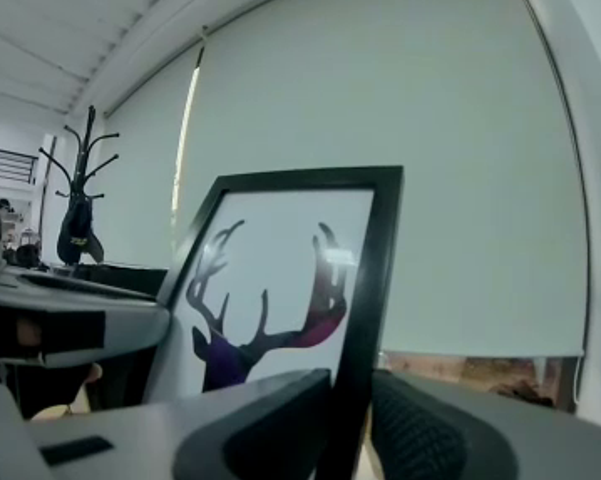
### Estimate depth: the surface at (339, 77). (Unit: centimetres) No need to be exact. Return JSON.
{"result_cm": 87}

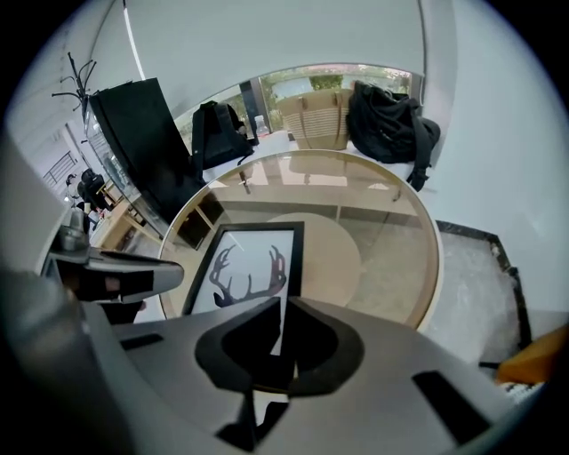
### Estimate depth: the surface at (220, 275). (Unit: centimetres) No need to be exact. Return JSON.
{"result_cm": 17}

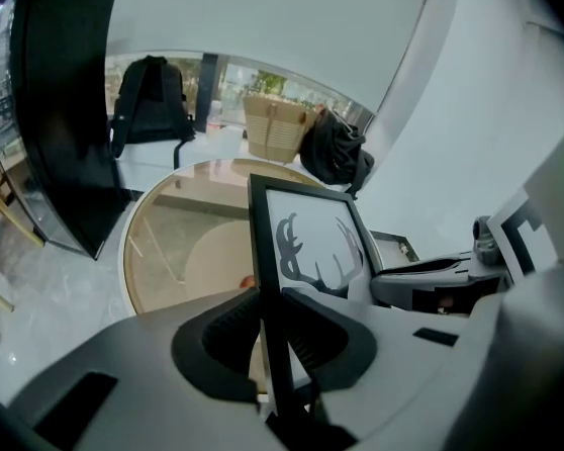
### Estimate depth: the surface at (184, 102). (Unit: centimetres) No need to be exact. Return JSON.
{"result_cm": 51}

